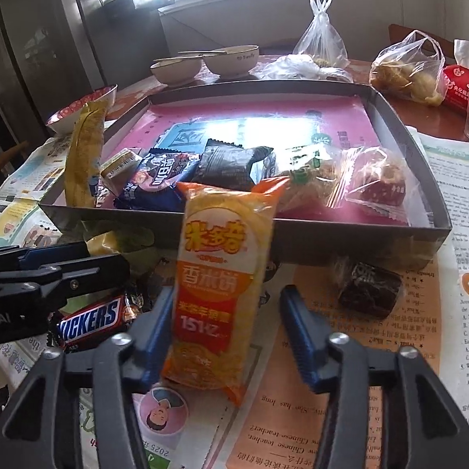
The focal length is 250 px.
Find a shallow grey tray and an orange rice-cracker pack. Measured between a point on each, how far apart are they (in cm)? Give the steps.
Shallow grey tray: at (306, 242), depth ≈ 12.4 cm
Orange rice-cracker pack: at (226, 237), depth ≈ 9.5 cm
Difference in the image plane ≈ 4.1 cm
Depth difference = 12.4 − 9.5 = 2.9 cm
Straight-line distance = √(difference in the image plane² + depth difference²) = √(4.1² + 2.9²) = 5.0 cm
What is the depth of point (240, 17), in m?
0.918
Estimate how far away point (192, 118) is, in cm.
28.1
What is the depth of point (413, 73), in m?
0.255
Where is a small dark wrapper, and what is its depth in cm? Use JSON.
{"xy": [369, 290], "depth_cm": 10.0}
